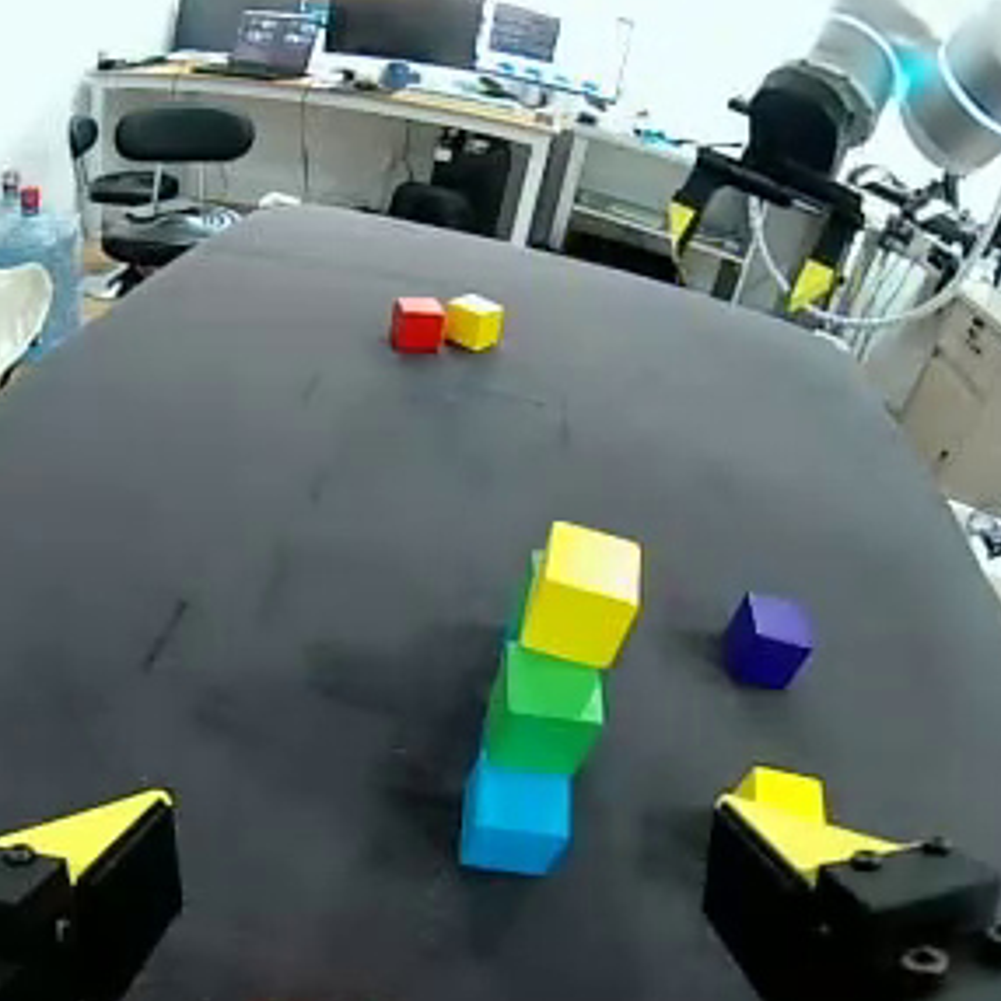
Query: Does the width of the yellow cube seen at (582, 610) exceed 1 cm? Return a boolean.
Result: True
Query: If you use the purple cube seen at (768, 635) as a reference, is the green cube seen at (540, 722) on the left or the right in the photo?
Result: Left
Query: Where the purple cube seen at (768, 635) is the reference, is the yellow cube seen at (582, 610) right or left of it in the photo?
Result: Left
